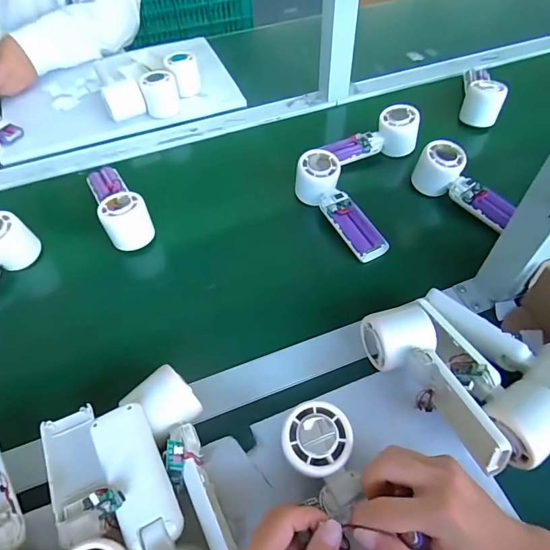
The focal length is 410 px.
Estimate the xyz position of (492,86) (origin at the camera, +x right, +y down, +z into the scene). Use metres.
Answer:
(0.340, -0.295, 0.636)

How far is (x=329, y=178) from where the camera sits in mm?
535

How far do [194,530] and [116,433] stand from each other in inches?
3.73

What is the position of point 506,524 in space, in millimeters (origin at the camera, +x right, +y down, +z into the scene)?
(153, 165, 268)

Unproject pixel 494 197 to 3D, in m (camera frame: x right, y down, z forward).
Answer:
(0.278, -0.098, 0.516)

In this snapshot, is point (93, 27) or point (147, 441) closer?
point (147, 441)

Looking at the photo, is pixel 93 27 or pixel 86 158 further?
pixel 93 27

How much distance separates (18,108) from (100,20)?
0.808 feet

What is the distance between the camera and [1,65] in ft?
2.272

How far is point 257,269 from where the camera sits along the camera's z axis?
0.568 meters

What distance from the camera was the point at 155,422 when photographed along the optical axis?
348 mm

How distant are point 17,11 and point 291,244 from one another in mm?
765

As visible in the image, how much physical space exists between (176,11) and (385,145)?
112.9 cm

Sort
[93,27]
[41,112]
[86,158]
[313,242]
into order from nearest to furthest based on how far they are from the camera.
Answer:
[313,242] < [86,158] < [41,112] < [93,27]

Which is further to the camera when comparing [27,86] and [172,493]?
[27,86]

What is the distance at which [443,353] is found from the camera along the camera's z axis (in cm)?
39.9

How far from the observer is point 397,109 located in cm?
60.4

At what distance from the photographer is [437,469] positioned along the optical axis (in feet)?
0.922

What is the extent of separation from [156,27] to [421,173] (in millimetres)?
1218

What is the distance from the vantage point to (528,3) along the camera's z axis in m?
0.893

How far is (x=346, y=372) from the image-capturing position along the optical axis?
431 mm

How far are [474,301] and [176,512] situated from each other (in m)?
0.367

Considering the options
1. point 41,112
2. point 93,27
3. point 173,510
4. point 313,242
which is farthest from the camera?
point 93,27
